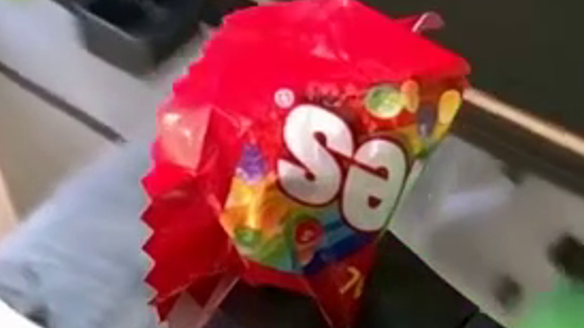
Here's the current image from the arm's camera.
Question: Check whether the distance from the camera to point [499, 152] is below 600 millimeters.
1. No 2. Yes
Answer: 2

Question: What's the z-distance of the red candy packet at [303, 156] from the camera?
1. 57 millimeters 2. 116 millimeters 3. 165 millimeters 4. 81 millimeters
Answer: 4

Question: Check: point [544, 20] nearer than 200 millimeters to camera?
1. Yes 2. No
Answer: 2

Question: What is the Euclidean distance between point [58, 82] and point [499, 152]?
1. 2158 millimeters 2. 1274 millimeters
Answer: 1

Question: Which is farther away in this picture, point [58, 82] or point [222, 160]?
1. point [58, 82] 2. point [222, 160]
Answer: 1

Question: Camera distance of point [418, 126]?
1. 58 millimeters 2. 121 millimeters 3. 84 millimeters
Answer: 3

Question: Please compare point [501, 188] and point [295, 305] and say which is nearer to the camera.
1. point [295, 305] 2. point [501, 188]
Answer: 1

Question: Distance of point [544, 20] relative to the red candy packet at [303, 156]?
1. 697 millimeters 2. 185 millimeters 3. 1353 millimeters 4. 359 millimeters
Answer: 2

